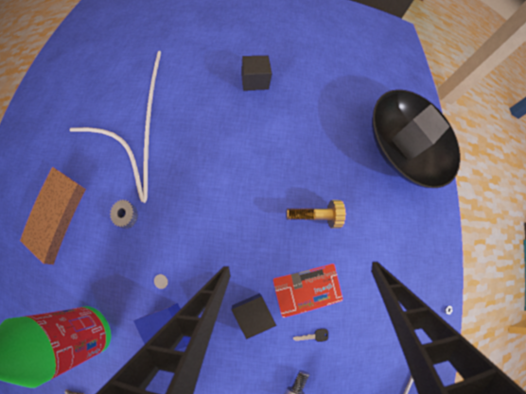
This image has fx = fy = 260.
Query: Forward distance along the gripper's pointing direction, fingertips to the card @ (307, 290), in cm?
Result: 16 cm.
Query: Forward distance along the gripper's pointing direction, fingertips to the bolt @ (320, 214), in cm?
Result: 19 cm.
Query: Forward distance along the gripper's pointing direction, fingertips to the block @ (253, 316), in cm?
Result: 10 cm.
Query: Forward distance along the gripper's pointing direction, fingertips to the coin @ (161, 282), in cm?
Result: 13 cm.
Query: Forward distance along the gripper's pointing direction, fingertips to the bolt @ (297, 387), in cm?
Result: 7 cm.
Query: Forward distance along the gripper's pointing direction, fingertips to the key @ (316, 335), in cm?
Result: 12 cm.
